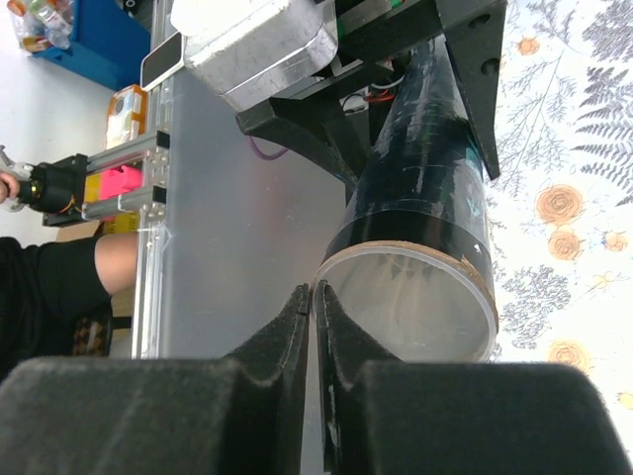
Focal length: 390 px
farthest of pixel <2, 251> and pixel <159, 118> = pixel <2, 251>
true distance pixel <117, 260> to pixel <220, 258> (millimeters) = 416
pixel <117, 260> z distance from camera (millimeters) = 908
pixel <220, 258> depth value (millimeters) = 633
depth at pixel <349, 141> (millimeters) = 239
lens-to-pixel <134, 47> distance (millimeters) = 2053
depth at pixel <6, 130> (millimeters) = 1724
